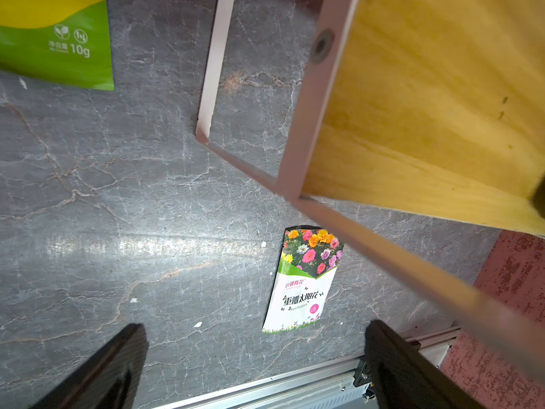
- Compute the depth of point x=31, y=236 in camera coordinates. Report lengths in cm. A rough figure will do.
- 16 cm.
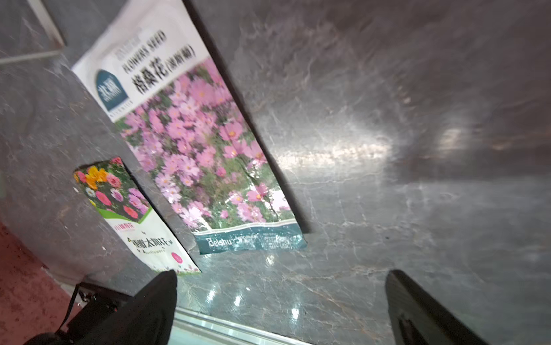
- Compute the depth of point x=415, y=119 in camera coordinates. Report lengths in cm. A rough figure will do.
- 10 cm.
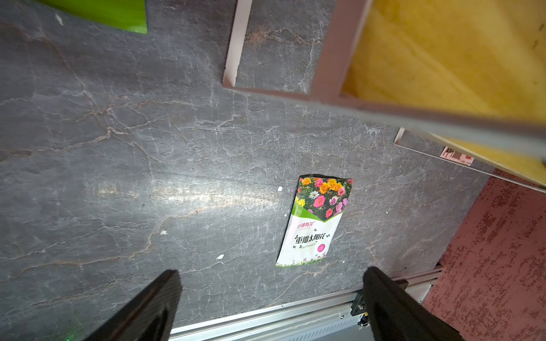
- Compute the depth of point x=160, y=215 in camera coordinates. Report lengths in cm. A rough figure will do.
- 20 cm.
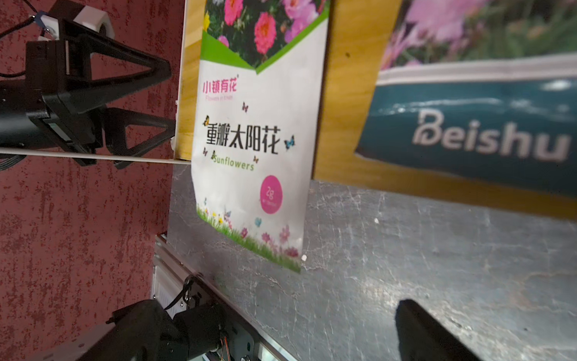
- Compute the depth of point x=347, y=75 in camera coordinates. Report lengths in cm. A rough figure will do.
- 9 cm.
